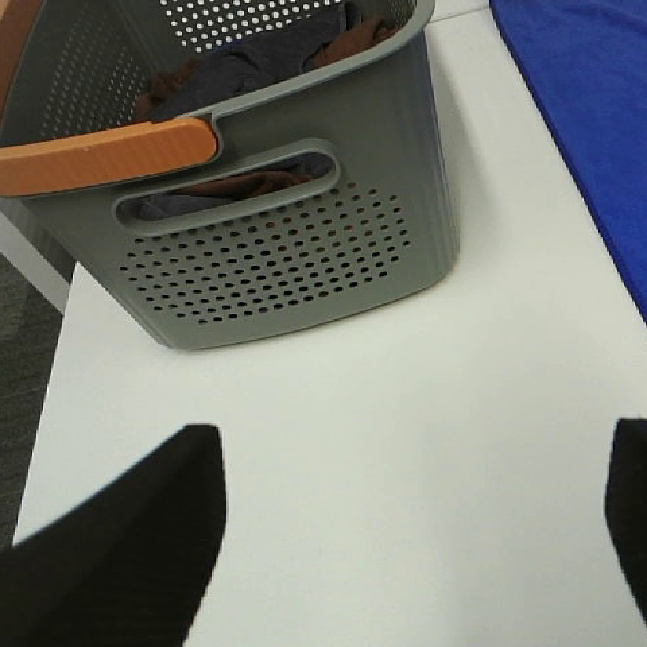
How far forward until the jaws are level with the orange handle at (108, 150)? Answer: 0.218 meters
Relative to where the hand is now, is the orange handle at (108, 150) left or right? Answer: Left
